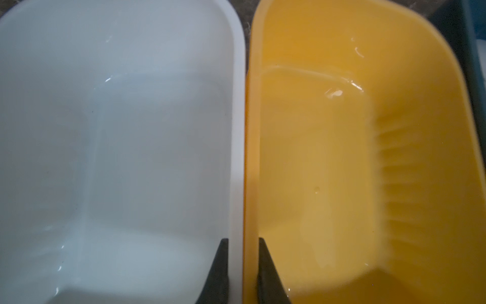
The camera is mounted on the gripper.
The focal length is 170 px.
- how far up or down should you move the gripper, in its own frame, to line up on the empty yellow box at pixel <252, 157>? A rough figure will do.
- Up by 51 mm
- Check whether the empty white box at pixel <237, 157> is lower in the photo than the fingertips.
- No
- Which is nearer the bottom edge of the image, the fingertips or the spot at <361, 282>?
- The spot at <361, 282>
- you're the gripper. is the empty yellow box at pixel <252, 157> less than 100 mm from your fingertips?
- Yes
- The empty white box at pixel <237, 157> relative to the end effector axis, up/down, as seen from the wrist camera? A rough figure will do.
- Up by 53 mm
